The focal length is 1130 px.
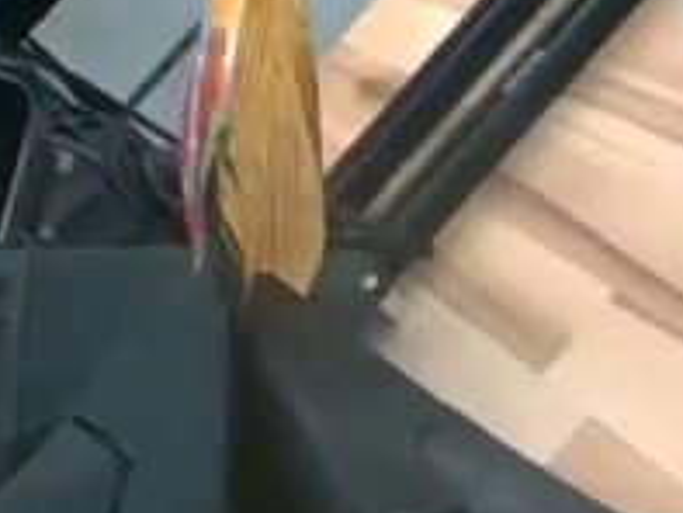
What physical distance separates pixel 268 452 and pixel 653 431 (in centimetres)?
38.1

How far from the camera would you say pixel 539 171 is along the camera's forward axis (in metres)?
0.550

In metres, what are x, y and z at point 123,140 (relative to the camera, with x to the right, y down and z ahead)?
(-0.094, -0.050, 0.472)

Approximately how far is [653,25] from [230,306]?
0.501 metres

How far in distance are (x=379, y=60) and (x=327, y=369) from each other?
0.598 meters

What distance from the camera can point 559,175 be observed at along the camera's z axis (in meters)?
0.541

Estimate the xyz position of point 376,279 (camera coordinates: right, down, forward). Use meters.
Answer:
(0.014, 0.010, 0.544)

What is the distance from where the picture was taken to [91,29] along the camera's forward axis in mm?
3006

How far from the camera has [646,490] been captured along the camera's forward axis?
1.423 ft

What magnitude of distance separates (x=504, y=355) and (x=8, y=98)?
0.307m

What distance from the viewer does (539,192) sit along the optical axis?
0.543 metres

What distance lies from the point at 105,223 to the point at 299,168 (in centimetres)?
33.7

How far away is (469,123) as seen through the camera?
1.881 feet

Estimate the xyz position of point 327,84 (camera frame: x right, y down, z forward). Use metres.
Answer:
(-0.010, -0.105, 0.689)

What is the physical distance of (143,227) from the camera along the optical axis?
45.4cm

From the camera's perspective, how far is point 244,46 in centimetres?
11.5

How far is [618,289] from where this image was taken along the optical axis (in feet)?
1.600
